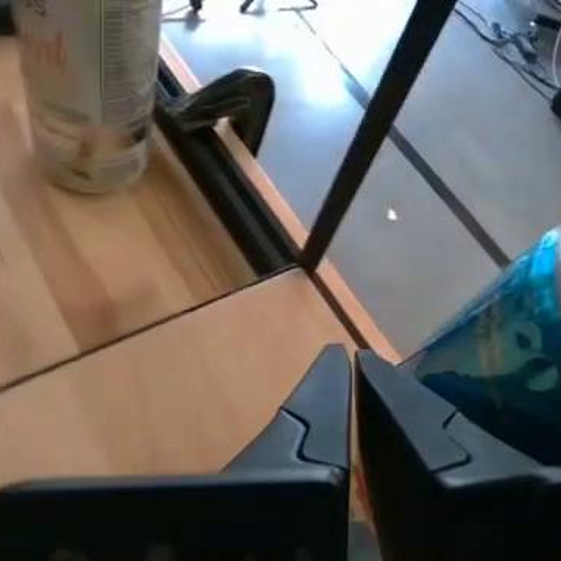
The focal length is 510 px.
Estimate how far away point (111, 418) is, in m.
0.17
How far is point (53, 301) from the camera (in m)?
0.23
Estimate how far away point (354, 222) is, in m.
1.54
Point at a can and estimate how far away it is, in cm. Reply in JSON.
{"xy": [89, 39], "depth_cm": 19.6}
